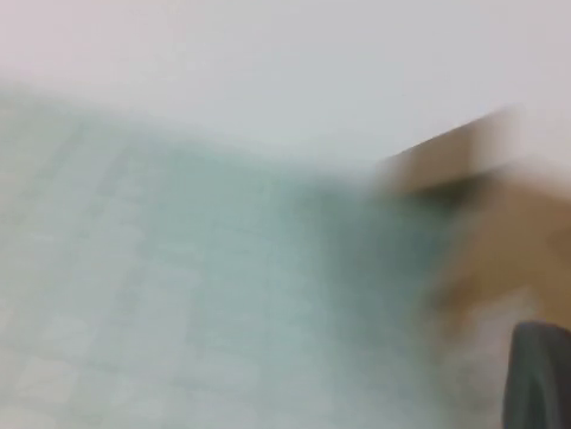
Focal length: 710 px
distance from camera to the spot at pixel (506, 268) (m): 0.472
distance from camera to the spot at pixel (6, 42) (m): 0.690
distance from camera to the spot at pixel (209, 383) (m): 0.407
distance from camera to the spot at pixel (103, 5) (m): 0.708
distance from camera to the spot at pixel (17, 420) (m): 0.337
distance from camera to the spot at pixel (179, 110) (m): 0.754
